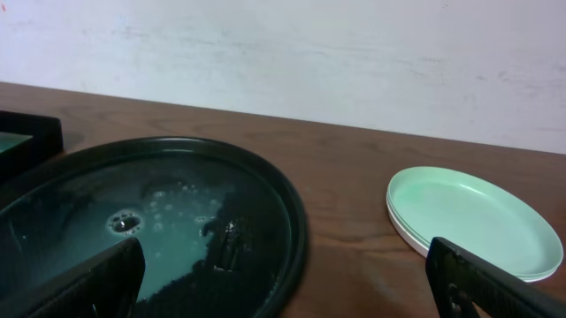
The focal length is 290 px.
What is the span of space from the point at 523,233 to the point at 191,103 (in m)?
0.61

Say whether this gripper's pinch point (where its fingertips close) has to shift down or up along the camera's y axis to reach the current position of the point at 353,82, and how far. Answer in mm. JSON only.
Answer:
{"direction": "up", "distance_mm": 180}

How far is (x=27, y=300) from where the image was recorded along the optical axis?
0.190ft

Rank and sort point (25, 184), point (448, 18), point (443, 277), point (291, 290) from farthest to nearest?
1. point (448, 18)
2. point (25, 184)
3. point (291, 290)
4. point (443, 277)

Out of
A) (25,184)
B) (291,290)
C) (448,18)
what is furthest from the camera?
(448,18)

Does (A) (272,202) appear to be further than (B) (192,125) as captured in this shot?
No

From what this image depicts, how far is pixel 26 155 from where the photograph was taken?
14.97 inches

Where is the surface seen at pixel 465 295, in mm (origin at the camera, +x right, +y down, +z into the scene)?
(50, 37, 77)

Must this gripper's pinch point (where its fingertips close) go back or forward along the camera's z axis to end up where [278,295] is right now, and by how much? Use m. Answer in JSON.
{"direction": "forward", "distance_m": 0.161}

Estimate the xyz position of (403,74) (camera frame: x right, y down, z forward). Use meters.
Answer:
(0.229, -0.155, 0.532)

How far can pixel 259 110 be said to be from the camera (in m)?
0.61

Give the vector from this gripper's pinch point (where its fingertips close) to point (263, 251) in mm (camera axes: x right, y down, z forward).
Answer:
(-18, 64, 209)

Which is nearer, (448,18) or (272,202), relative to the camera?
(272,202)

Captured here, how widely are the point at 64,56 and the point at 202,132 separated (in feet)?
1.25

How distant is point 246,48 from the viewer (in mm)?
552

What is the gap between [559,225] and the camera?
0.38 m

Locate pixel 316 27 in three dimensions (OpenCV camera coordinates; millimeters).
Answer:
(64, -234, 515)

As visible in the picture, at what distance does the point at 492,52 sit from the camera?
491 mm

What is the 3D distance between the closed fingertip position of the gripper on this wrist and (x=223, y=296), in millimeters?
193

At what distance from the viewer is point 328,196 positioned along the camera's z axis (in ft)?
1.31

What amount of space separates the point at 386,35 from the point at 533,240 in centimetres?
37.3

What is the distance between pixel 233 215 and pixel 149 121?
0.32 metres

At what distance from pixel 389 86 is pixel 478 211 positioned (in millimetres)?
273

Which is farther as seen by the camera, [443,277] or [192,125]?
[192,125]

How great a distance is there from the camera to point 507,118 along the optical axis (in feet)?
1.78

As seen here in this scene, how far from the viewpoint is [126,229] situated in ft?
1.03

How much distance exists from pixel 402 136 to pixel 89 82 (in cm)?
69.3
